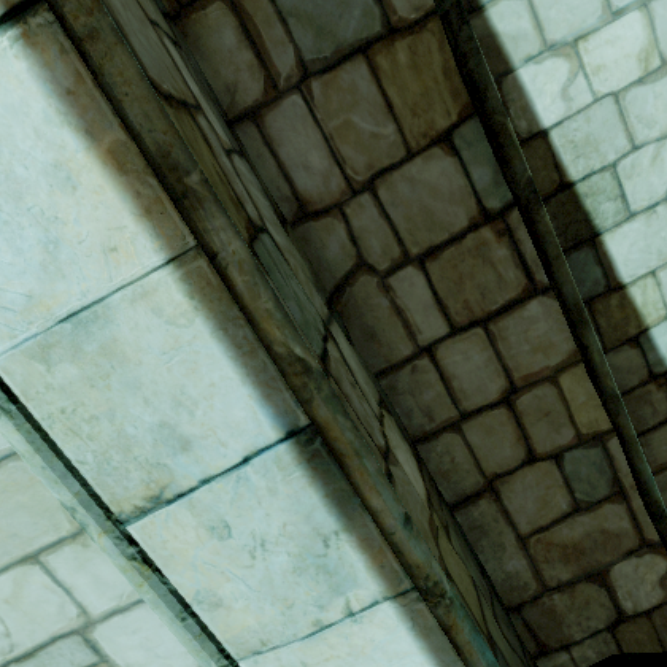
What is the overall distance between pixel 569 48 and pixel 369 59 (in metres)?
1.29

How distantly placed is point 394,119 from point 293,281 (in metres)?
0.86

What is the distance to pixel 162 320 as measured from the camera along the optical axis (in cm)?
119

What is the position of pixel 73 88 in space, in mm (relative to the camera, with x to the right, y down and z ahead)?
(-506, -484, 1055)

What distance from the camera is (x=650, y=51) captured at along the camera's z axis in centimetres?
250

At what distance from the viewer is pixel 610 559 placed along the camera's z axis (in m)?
2.57

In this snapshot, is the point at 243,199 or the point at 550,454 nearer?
the point at 243,199

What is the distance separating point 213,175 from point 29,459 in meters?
0.82

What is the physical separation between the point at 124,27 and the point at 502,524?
2518 mm

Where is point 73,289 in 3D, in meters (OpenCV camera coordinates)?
(-0.56, -0.10, 1.17)

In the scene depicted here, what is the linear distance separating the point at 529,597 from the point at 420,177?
2260 mm

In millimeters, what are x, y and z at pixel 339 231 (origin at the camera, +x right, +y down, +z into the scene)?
(31, -425, 2113)

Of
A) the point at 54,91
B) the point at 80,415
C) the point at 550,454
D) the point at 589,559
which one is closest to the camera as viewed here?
the point at 54,91

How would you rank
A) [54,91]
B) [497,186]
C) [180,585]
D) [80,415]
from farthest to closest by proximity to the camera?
1. [497,186]
2. [180,585]
3. [80,415]
4. [54,91]

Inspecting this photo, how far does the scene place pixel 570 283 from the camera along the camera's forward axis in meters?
2.13

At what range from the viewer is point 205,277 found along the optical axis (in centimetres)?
116

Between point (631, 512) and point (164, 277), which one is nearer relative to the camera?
point (164, 277)

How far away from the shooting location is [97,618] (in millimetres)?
1853

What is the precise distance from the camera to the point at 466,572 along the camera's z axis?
76.9 inches

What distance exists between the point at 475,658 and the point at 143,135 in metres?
1.58

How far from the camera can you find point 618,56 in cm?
251

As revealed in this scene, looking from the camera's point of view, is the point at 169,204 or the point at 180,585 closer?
the point at 169,204

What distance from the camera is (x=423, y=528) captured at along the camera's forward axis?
62.1 inches
